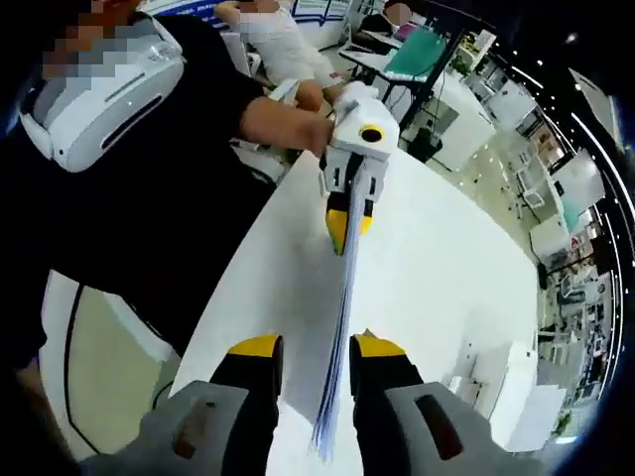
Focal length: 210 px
the point at 430,94 camera depth (centimeters)	58.2
distance from the point at 430,94 to the point at 355,202 (centimeters)	76.6
the point at 444,150 distance to camera (centimeters)	163.8
the point at 368,105 / the point at 314,65 distance (centimeters)	122.7
